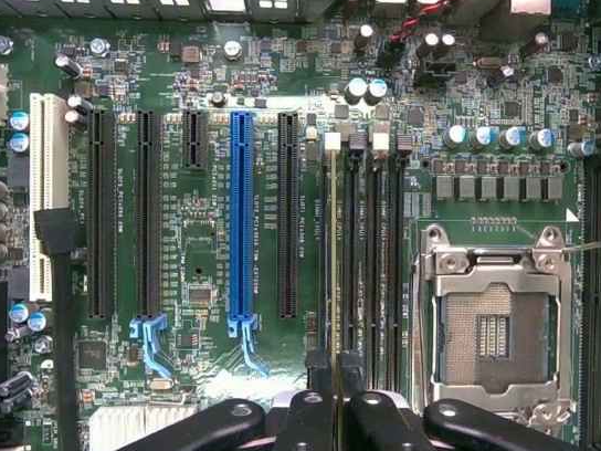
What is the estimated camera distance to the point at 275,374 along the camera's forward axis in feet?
0.66

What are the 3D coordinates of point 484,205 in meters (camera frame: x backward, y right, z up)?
(-0.201, 0.086, 0.010)

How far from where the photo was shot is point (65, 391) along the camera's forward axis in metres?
0.19

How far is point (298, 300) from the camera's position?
7.86 inches

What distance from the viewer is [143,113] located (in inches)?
7.44

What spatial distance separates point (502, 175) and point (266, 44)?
12.4 cm

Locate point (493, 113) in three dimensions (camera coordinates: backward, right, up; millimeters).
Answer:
(-200, 91, 53)

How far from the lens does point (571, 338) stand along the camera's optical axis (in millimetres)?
203

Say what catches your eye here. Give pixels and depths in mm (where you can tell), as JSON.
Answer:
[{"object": "open processor socket", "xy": [494, 334], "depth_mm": 200}, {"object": "ram", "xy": [333, 255]}]

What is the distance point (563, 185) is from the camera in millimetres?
202

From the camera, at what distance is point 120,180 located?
0.20 m

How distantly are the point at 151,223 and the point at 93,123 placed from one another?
0.05 m

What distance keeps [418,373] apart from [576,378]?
78 mm

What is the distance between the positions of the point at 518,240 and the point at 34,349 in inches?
8.96

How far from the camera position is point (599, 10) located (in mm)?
195
